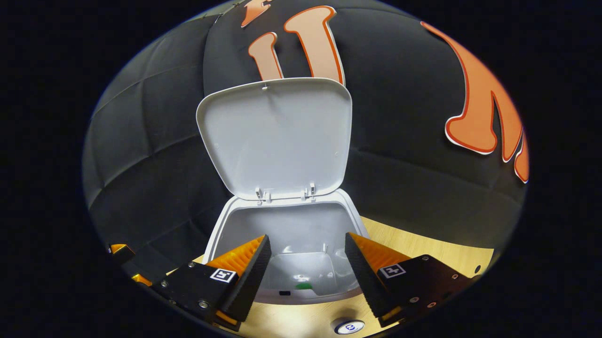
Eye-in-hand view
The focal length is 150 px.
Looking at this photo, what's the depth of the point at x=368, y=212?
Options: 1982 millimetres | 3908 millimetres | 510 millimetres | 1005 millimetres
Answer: 510 millimetres
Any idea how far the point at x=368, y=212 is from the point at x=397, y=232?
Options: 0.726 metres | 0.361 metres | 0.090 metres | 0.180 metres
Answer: 0.180 metres
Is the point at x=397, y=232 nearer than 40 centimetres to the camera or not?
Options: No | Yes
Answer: No
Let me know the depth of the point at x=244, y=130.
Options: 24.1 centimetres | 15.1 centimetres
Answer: 24.1 centimetres
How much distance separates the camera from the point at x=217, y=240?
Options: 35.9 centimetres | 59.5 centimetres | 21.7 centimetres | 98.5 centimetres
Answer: 21.7 centimetres
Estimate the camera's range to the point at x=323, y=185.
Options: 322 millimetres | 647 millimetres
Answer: 322 millimetres
